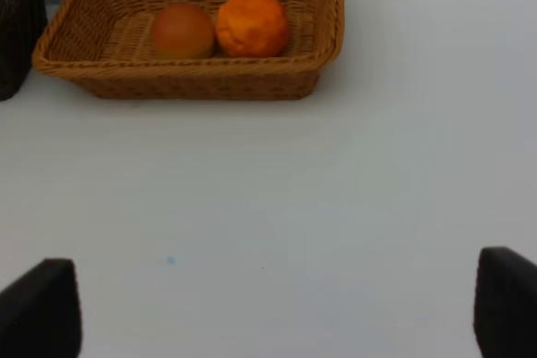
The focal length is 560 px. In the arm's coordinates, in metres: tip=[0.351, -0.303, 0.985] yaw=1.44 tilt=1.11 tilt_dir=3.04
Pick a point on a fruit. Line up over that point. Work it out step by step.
Fruit: at (253, 24)
Going straight down, the gripper lands: below the image
Offset right in the image ≈ -0.023 m
Offset up in the image ≈ 0.380 m
Image right, in the arm's axes = (cos(yaw), sin(yaw)) = (cos(1.44), sin(1.44)) = (0.130, 0.991)
Image up, in the arm's axes = (-sin(yaw), cos(yaw)) = (-0.991, 0.130)
Move = offset right × image right + offset up × image up = -0.023 × (0.130, 0.991) + 0.380 × (-0.991, 0.130) = (-0.380, 0.027) m
Target = tip + move = (0.351, -0.303) + (-0.380, 0.027) = (-0.029, -0.276) m
Distance to move = √((-0.380)² + 0.027²) = 0.381 m
Already lined up (within 0.02 m)? 0.381 ≥ 0.02, so no
